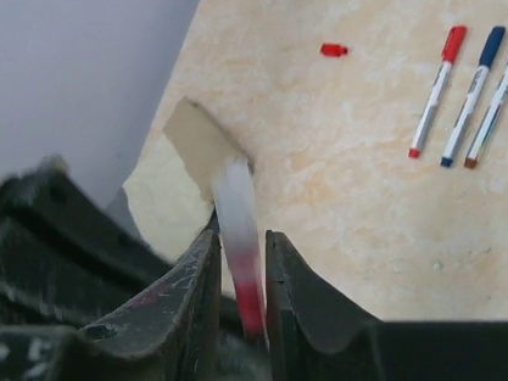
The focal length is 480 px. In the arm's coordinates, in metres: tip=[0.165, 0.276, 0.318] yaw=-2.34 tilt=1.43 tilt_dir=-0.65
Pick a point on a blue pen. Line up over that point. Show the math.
Blue pen: at (496, 35)
Going straight down, the gripper lands at: (244, 245)
Gap right in the image ≈ 0.064 m
Gap up in the image ≈ 0.276 m
Image right, in the arm's axes = (cos(yaw), sin(yaw)) = (cos(-2.34), sin(-2.34)) = (-0.696, -0.718)
Image up, in the arm's axes = (-sin(yaw), cos(yaw)) = (0.718, -0.696)
Move = gap right × image right + gap up × image up = 0.064 × (-0.696, -0.718) + 0.276 × (0.718, -0.696) = (0.154, -0.238) m
Target = tip + move = (0.165, 0.276) + (0.154, -0.238) = (0.319, 0.038) m
Length of the move = √(0.154² + (-0.238)²) = 0.283 m
Already lined up (within 0.02 m)? 0.283 ≥ 0.02, so no
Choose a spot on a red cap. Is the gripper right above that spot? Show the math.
Red cap: at (456, 35)
Going straight down, the gripper lands at: (244, 245)
Gap right in the image ≈ 0.031 m
Gap up in the image ≈ 0.296 m
Image right, in the arm's axes = (cos(yaw), sin(yaw)) = (cos(-2.34), sin(-2.34)) = (-0.696, -0.718)
Image up, in the arm's axes = (-sin(yaw), cos(yaw)) = (0.718, -0.696)
Move = gap right × image right + gap up × image up = 0.031 × (-0.696, -0.718) + 0.296 × (0.718, -0.696) = (0.191, -0.228) m
Target = tip + move = (0.165, 0.276) + (0.191, -0.228) = (0.356, 0.048) m
Length of the move = √(0.191² + (-0.228)²) = 0.297 m
Lined up (within 0.02 m)? 0.297 ≥ 0.02, so no
